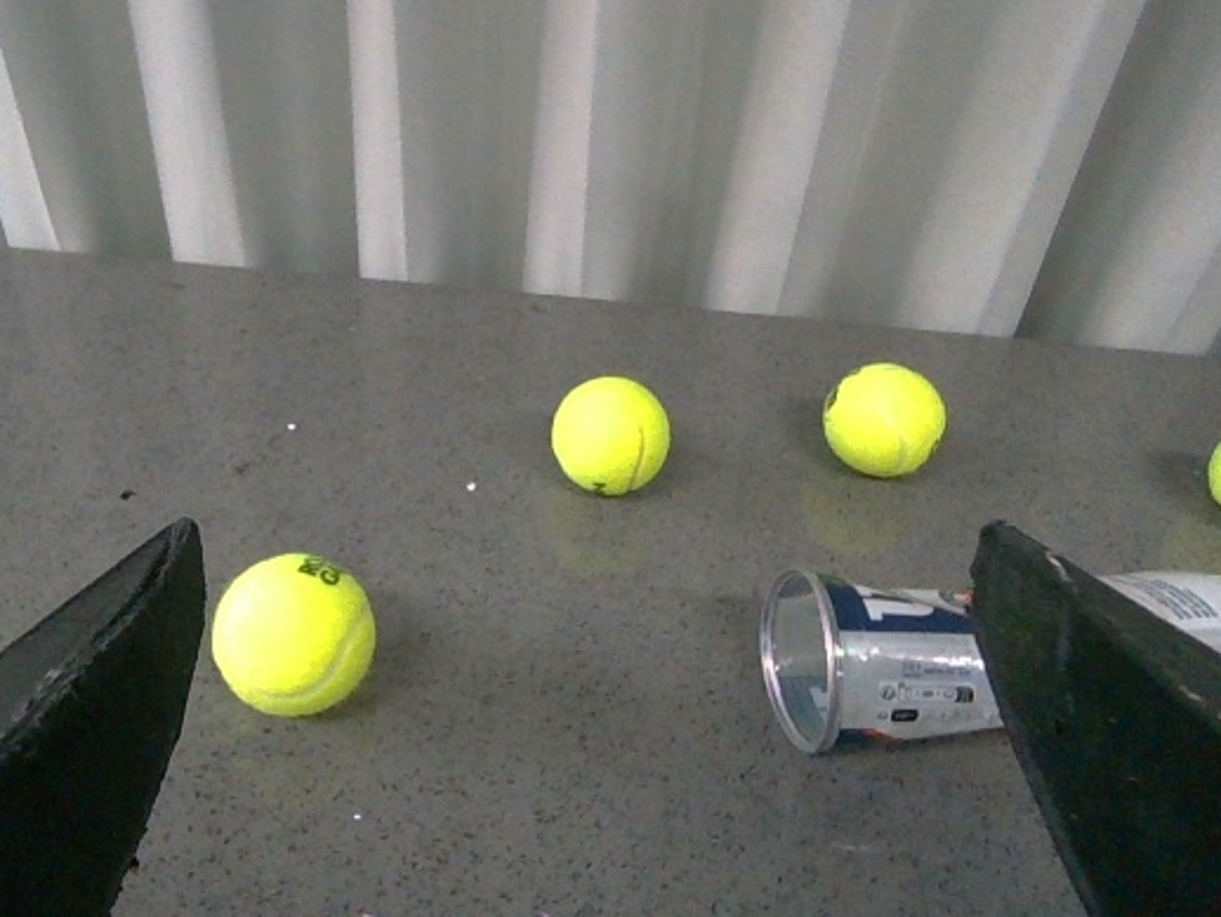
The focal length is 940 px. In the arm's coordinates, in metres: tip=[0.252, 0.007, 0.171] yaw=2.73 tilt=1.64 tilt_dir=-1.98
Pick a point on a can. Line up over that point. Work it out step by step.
Can: pixel (863, 663)
Spot straight below the gripper: below the picture
Gap right in the picture: about 0.141 m
Gap up in the picture: about 0.195 m
Picture right, in the arm's axes = (cos(yaw), sin(yaw)) = (cos(2.73), sin(2.73)) = (-0.916, 0.400)
Picture up, in the arm's axes = (-sin(yaw), cos(yaw)) = (-0.400, -0.916)
Move = gap right * picture right + gap up * picture up = 0.141 * (-0.916, 0.400) + 0.195 * (-0.400, -0.916) = (-0.207, -0.122) m
New position = tip + move = (0.252, 0.007) + (-0.207, -0.122) = (0.045, -0.115) m
Length of the move = sqrt((-0.207)^2 + (-0.122)^2) = 0.240 m
Lined up before the move (within 0.02 m)? 0.240 >= 0.02, so no
